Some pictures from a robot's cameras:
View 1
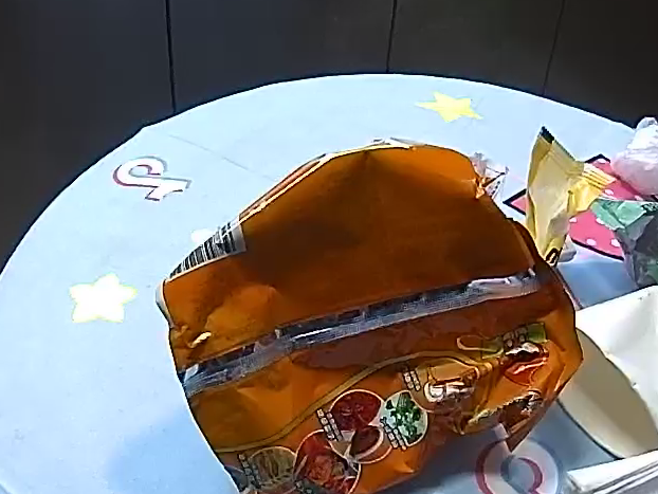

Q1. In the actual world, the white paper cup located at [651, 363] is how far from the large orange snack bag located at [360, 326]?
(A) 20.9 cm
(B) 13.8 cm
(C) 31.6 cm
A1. B

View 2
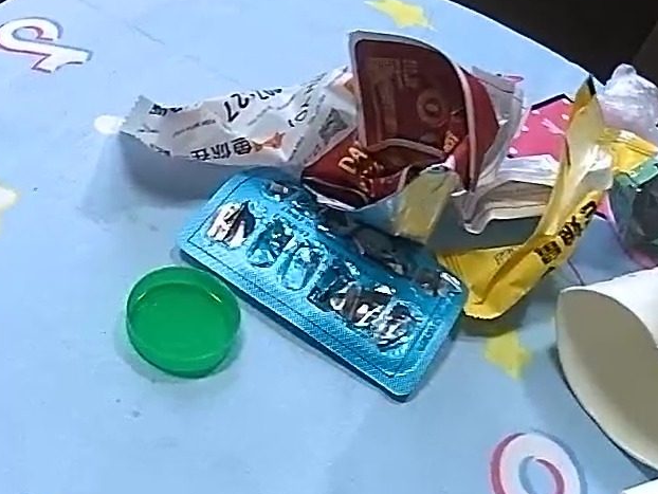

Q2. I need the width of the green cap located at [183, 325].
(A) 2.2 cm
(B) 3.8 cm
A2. B

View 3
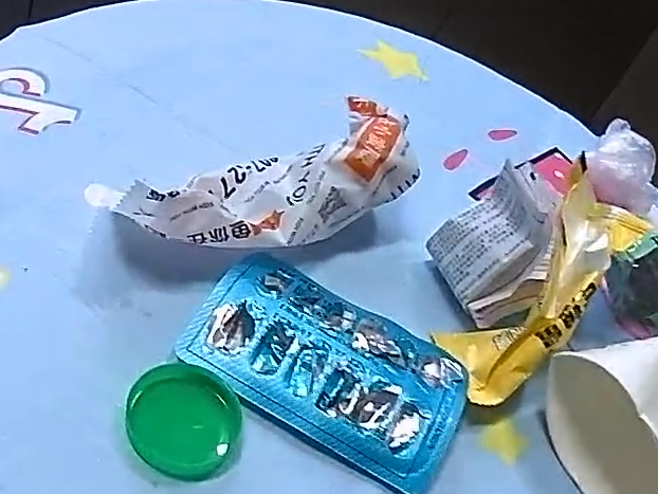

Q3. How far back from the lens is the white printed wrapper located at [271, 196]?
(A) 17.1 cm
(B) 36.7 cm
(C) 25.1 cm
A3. C

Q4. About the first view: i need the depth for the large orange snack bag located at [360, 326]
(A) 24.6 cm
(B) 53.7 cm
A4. A

